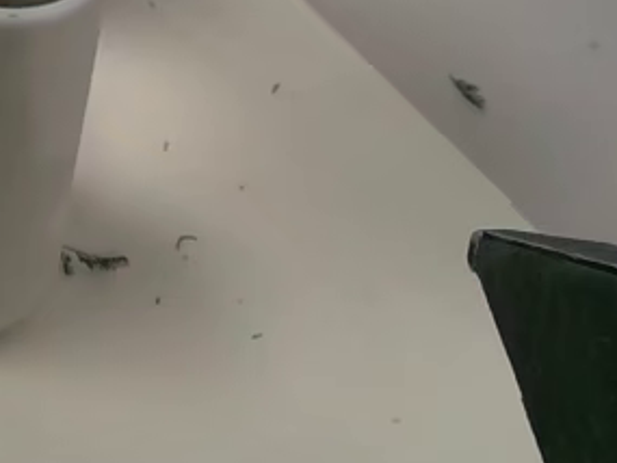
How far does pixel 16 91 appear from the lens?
0.192m

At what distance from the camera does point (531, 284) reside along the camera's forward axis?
0.097 metres

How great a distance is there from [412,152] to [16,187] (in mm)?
255

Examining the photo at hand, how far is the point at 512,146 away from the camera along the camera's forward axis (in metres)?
0.474

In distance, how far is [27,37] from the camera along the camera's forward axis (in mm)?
182

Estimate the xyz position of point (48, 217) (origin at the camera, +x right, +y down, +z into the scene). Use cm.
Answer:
(-7.6, -0.4, 24.6)

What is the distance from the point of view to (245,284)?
34.7 cm

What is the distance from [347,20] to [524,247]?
1.301 feet

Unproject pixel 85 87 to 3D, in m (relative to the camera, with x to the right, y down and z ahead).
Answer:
(-0.058, -0.038, 0.219)

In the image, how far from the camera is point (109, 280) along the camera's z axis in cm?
31.7

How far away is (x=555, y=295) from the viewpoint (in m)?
0.092

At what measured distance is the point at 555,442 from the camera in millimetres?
94

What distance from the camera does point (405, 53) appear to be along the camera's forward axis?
18.94 inches

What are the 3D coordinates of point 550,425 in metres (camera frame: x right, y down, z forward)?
(0.024, 0.020, 0.095)

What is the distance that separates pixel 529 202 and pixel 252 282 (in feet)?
0.567

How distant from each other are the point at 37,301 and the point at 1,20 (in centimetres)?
12.8
